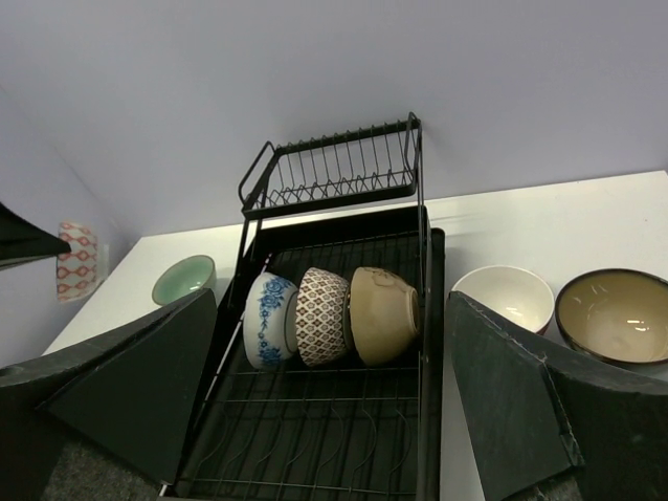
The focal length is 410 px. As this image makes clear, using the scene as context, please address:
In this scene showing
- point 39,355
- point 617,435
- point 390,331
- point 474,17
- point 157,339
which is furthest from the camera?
point 39,355

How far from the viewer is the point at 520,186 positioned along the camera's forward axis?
704 mm

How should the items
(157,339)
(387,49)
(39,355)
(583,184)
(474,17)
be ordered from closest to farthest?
(157,339) → (474,17) → (387,49) → (583,184) → (39,355)

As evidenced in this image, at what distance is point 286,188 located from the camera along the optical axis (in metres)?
0.78

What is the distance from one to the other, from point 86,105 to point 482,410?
936 millimetres

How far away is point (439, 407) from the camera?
41.0cm

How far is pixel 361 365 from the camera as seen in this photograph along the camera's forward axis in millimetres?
501

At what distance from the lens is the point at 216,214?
3.037ft

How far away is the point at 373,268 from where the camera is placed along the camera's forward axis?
46.2 centimetres

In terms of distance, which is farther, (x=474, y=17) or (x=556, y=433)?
(x=474, y=17)

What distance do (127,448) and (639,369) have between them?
43.7cm

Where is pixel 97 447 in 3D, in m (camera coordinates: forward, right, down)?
(0.081, -0.046, 0.038)

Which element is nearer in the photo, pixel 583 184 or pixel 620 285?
pixel 620 285

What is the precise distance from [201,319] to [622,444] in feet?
0.38

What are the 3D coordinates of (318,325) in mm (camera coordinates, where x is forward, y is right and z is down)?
(442, -16, 80)

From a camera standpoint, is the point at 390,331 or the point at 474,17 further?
the point at 474,17

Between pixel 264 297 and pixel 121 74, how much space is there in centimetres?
54.9

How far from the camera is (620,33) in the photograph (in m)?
0.53

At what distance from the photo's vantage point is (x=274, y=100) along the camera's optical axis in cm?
70.7

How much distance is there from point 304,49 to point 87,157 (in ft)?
1.88

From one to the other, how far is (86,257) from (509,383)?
59.1 cm

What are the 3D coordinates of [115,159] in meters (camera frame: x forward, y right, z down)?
(0.887, -0.470, -0.195)

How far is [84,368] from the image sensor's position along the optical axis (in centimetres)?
7.9
